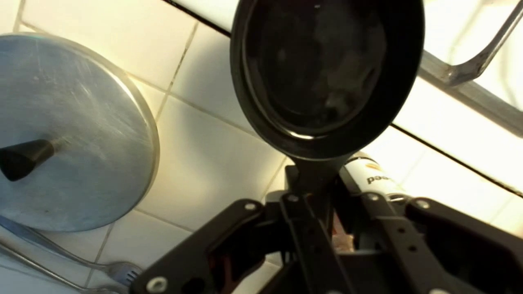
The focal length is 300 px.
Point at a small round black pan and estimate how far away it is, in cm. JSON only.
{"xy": [327, 73], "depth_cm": 16.5}
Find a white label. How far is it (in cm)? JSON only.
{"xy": [372, 177], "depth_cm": 21.6}
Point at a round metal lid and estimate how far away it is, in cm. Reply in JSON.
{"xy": [94, 122], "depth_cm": 21.6}
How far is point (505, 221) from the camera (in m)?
0.304
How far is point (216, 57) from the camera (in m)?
0.231
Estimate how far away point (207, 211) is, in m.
0.279
